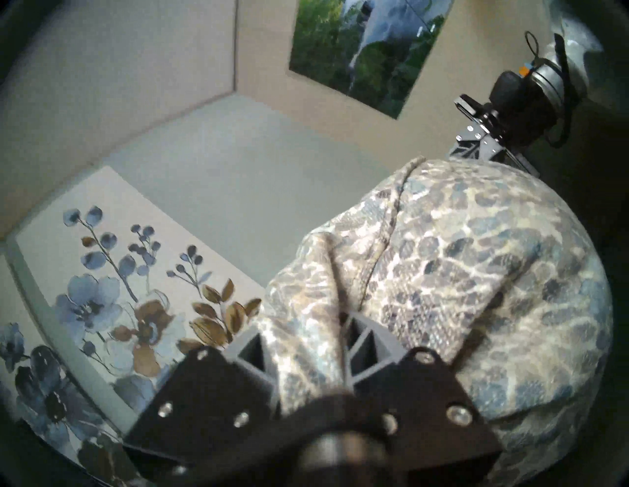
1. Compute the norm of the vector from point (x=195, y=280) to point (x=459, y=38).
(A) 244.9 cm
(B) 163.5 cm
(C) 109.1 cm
B
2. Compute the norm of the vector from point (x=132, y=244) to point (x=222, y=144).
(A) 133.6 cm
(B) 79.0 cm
B
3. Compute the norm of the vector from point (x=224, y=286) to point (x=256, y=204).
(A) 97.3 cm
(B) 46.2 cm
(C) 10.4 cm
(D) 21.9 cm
B
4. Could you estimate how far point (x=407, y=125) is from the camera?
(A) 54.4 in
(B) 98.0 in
A
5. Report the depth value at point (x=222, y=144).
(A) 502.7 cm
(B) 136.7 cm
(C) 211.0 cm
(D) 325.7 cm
B
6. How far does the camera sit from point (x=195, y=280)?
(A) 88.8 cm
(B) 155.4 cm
A
